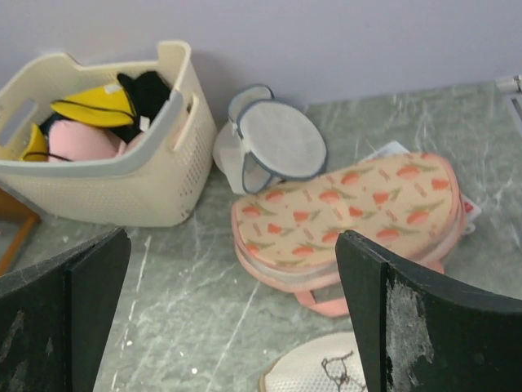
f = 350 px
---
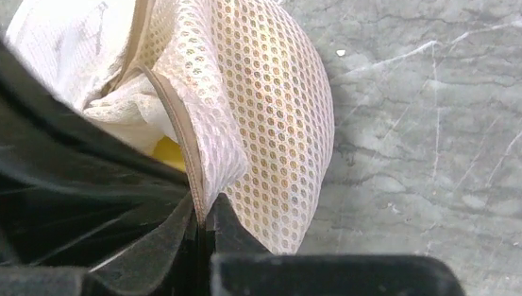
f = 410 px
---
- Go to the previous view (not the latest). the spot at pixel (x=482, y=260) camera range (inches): 18.4
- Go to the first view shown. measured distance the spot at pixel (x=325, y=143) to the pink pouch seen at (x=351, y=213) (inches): 6.0
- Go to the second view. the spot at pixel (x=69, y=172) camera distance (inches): 5.0
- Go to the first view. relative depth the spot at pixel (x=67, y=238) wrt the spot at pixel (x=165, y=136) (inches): 6.8
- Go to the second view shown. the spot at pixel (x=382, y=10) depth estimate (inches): 8.9
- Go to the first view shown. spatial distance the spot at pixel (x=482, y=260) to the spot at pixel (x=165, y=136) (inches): 17.6
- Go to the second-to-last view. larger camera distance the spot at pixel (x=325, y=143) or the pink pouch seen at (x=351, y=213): spot at pixel (x=325, y=143)
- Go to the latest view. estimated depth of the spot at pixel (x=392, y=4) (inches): 8.8
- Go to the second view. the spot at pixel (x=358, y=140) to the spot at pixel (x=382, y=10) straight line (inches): 2.8
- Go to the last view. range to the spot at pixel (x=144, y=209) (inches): 6.2
